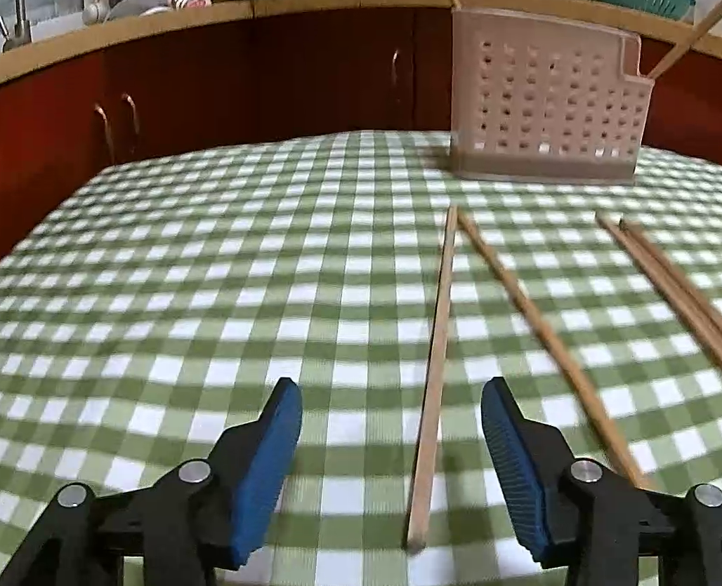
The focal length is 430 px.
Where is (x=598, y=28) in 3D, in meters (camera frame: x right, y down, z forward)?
(0.184, -0.210, 0.258)

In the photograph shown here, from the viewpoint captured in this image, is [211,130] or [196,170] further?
[211,130]

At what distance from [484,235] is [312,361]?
0.493 feet

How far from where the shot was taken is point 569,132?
31.7cm

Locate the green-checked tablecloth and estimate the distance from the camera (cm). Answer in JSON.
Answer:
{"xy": [168, 283], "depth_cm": 24.9}

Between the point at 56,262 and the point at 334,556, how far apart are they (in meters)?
0.303

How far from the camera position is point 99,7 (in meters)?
0.786

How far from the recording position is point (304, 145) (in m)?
0.445

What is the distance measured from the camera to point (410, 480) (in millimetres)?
144

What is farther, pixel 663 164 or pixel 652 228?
pixel 663 164

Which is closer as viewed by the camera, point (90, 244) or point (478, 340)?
point (478, 340)

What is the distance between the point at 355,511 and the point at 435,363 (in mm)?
78

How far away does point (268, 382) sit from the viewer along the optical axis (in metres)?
0.183

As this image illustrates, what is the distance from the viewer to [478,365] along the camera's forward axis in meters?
0.186

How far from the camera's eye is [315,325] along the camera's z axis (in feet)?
0.701

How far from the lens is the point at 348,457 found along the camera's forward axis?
6.02 inches

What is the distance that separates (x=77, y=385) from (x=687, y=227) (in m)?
0.437

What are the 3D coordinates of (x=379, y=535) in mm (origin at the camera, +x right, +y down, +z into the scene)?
(5, 80, 127)
